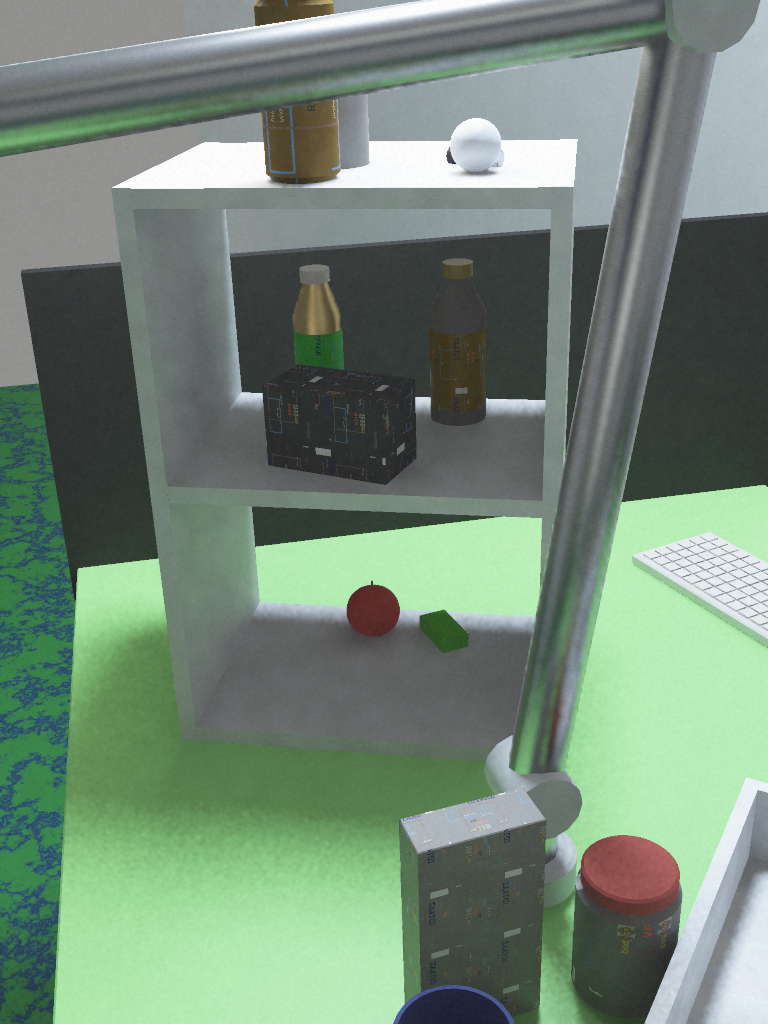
What distance separates point <319, 219> from the camera? I need it in m. Roughly is fine.
4.77 metres

distance camera the box at <340, 423>
I need it in m. Roughly is fine.
1.05 metres

For the log: distance between the box at <340, 423> and the ball at <475, 145>? I need it in m. Roughly is fine.
0.27 metres

Which of the bottle at <457, 348> and the ball at <475, 145> is at the front, depth-wise?
the ball

Now determine: point <624, 841> or point <239, 684>, which is farther from the camera?
point <239, 684>

Which one is closer to the lens, point <282, 402> or point <646, 67>, in this image?
point <646, 67>

Point <186, 667> — depth? I need it in m. Roughly is fine.
1.16 metres

